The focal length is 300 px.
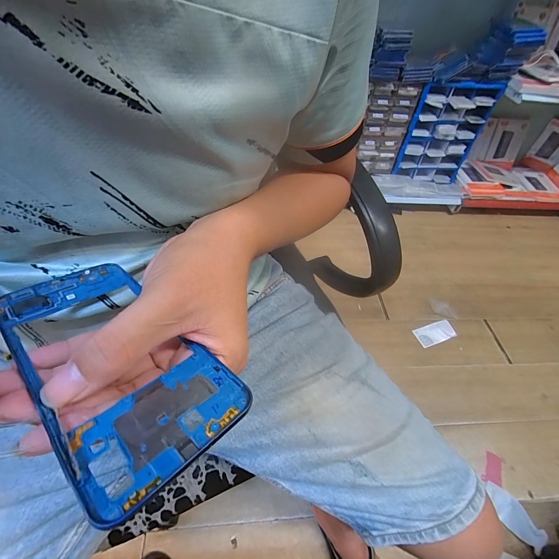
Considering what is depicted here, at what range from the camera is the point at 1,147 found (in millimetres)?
172

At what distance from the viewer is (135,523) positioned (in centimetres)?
37.0

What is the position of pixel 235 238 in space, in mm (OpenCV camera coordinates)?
(-30, -28, 200)

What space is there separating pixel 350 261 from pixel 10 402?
1.355 meters

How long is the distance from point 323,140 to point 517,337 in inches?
47.50

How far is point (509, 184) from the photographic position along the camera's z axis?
159.7 cm

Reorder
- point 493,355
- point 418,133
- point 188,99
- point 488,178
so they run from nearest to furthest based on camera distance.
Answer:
point 188,99 < point 493,355 < point 418,133 < point 488,178

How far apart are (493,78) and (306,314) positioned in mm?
1534

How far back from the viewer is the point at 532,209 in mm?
1654

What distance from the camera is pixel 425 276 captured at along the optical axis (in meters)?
1.313

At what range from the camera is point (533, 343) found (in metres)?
1.085

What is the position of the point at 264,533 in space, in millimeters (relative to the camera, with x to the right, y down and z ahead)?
(-37, 608, 714)

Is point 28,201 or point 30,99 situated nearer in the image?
point 30,99

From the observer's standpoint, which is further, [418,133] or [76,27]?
[418,133]

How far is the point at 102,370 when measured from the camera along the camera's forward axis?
0.439 ft

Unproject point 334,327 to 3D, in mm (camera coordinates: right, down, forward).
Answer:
(74, 65, 403)

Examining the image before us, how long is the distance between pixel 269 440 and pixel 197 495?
0.505 ft

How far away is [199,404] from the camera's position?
5.67 inches

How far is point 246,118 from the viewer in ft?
0.661

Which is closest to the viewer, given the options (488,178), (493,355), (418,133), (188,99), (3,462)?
(188,99)

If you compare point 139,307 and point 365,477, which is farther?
point 365,477

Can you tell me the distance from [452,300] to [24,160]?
53.88 inches

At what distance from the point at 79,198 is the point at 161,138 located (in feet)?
0.236
